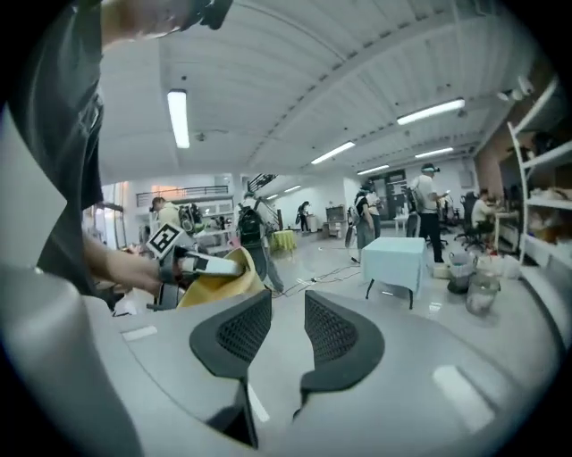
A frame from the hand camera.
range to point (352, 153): 3.91 m
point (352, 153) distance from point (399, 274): 4.18 m
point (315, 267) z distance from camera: 2.81 m
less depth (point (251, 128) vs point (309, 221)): Point (251, 128)
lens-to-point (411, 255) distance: 0.99 m
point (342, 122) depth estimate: 2.33 m
